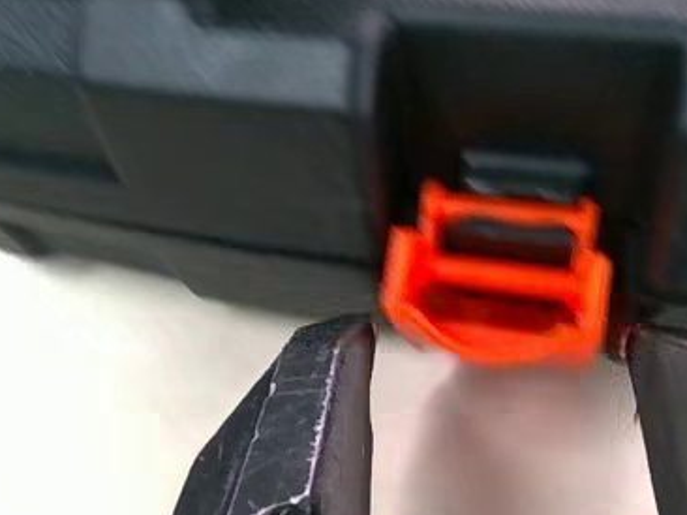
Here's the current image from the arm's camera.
Prompt: Not the length, the width: how wide is the orange latch located at x=503, y=309?
Response: 1.1 inches

Prompt: Where along the depth axis is the orange latch located at x=503, y=309, counting from the camera?
Response: 4.0 inches

